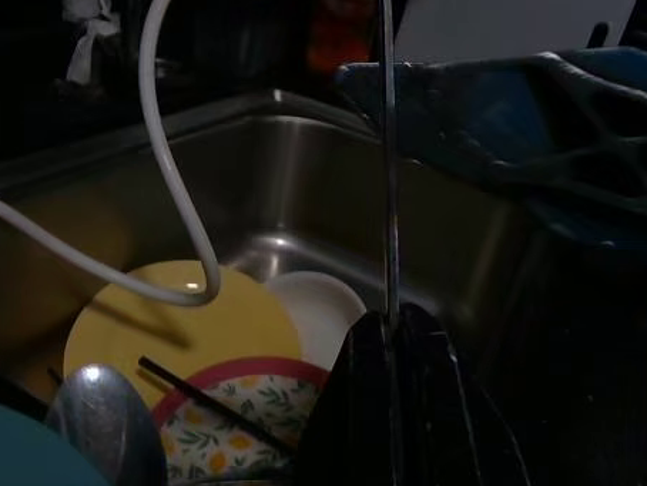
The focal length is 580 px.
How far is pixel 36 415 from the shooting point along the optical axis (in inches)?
9.40

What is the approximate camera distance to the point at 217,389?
49.3 centimetres

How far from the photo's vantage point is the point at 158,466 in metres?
0.220

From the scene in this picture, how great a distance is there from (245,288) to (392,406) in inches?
20.06

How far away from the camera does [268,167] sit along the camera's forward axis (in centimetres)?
67.6

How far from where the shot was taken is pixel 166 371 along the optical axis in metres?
0.484

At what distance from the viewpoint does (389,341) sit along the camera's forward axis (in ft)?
0.315

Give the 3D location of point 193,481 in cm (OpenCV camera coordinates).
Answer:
(-9.4, 17.2, 42.8)

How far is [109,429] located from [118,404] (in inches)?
0.44

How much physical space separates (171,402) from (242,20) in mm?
420

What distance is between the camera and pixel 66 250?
1.410 ft

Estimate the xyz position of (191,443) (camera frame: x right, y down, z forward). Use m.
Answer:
(-0.101, 0.154, 0.453)

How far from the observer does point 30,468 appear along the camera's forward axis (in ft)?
0.640

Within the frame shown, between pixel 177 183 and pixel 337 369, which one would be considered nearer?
pixel 337 369

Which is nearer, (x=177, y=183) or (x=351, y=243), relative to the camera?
(x=177, y=183)

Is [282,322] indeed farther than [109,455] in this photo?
Yes

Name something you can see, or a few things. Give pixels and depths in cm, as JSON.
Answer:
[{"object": "floral-patterned plate", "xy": [244, 429], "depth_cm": 47.3}, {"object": "yellow plate", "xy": [173, 329], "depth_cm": 54.1}]

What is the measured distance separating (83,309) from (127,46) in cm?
23.3
